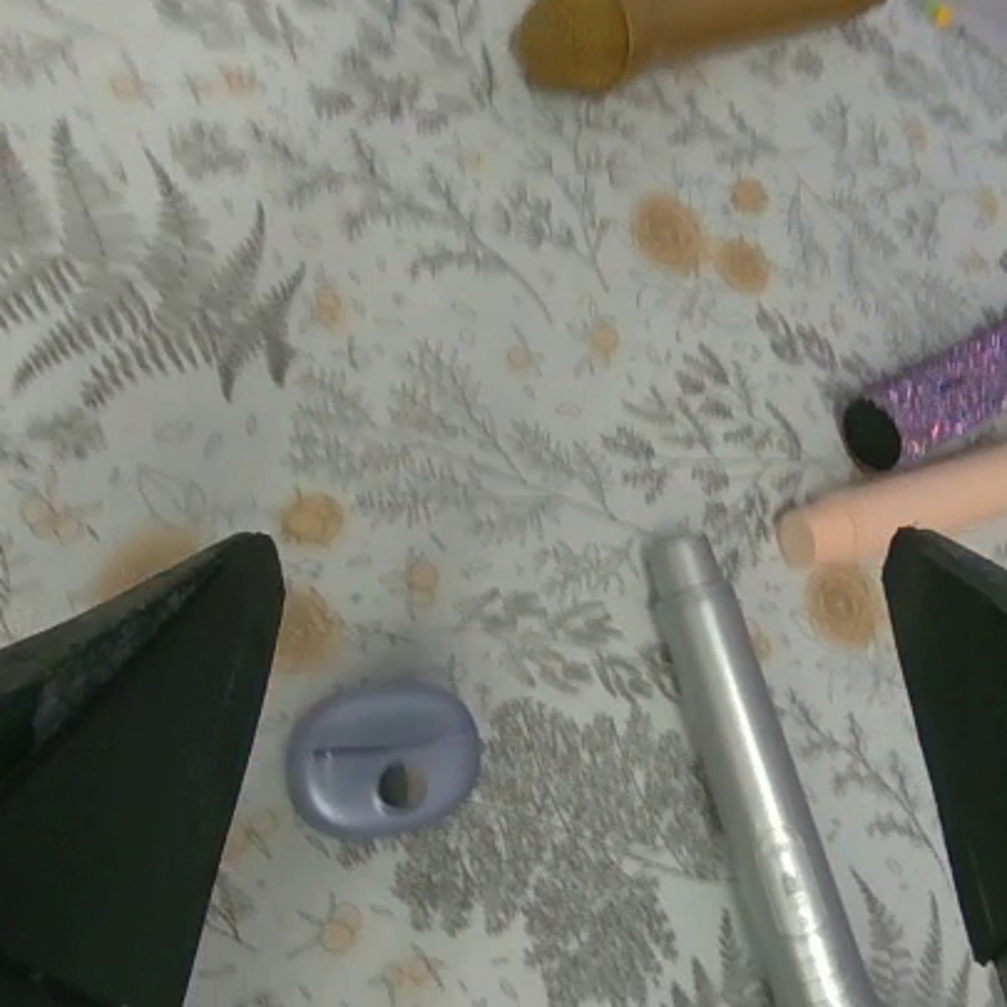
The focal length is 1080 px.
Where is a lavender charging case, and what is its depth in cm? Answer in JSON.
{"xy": [381, 757], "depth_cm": 34.0}
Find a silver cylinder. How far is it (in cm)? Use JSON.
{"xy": [799, 933], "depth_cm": 38.2}
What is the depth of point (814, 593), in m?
0.469
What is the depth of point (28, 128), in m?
0.373
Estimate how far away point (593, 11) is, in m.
0.451
